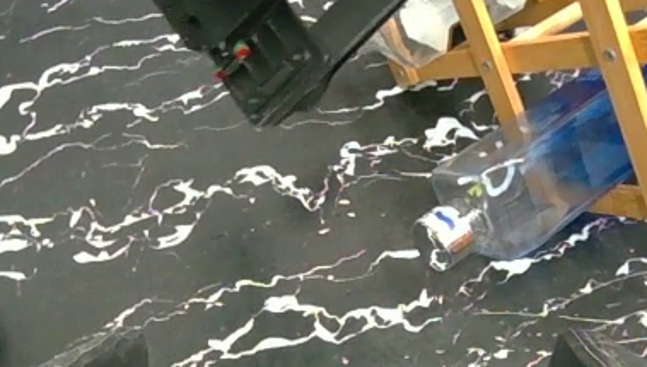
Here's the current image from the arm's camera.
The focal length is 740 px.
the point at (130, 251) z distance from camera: 0.51 metres
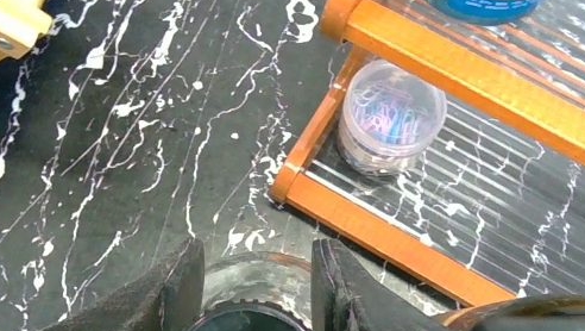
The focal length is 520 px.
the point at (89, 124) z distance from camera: 0.37 metres
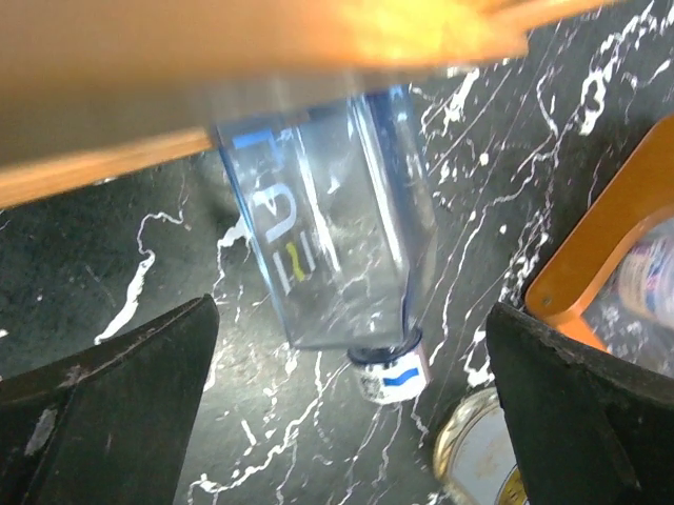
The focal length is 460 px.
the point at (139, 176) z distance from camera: 0.22 metres
